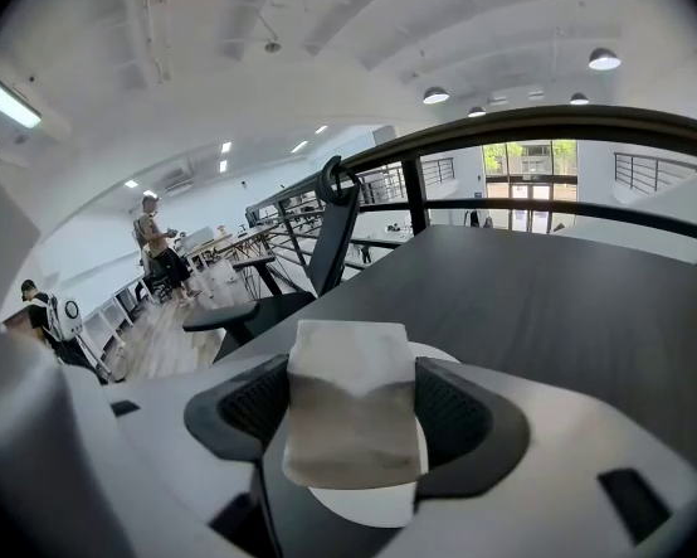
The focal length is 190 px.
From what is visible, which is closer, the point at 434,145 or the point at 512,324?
the point at 512,324

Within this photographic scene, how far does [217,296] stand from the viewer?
263.6cm

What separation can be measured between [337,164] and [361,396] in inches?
26.58

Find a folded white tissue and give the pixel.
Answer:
(347, 412)

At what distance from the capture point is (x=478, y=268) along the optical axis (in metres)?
0.294

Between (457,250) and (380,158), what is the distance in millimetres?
454

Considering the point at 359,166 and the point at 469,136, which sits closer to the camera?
the point at 469,136

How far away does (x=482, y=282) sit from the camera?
0.857 ft

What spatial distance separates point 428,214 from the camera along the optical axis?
2.246 feet

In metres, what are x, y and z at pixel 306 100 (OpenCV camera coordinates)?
(-0.850, -3.446, 2.806)

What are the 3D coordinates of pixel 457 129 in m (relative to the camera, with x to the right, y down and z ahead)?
(0.280, -0.384, 0.369)

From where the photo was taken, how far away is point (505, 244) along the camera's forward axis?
0.334m

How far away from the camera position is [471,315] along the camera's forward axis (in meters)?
0.216

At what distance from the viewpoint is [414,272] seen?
1.125 feet

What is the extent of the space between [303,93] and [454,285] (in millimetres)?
4454

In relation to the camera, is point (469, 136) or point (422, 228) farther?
point (422, 228)

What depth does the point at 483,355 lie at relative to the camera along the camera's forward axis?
0.541ft

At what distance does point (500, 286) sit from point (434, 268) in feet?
0.393
